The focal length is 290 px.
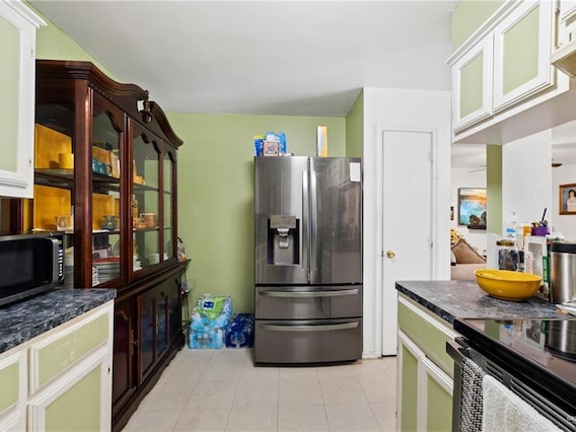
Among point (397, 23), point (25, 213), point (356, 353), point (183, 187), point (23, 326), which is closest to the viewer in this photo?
point (23, 326)

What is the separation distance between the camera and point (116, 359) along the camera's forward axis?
68.1 inches

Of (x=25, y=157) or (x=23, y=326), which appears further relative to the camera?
(x=25, y=157)

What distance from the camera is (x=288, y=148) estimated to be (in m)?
3.43

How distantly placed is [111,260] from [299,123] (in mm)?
2424

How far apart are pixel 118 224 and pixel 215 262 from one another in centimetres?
161

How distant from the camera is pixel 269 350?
2.54 metres

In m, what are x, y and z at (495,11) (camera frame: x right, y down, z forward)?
(0.94, -0.93, 1.29)

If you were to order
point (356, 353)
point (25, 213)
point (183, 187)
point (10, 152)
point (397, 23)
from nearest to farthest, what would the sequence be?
point (10, 152), point (25, 213), point (397, 23), point (356, 353), point (183, 187)

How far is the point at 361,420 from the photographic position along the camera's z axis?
1862mm

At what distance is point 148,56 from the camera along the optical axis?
7.41ft

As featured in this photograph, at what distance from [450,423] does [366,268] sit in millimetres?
1600

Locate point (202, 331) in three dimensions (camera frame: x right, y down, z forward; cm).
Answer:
(-84, 114, 294)

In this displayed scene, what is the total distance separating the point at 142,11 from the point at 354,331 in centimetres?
276

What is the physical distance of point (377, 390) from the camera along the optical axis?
2174 millimetres

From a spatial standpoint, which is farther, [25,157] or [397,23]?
[397,23]

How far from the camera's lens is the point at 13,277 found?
1.21 meters

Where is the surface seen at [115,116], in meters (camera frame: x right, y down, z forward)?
(-1.02, -0.59, 1.79)

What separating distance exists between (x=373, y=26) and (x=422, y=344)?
1864 mm

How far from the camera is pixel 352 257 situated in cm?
256

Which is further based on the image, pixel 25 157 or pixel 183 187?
pixel 183 187

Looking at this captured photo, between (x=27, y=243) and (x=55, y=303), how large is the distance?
0.28 metres

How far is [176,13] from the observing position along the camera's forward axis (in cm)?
177
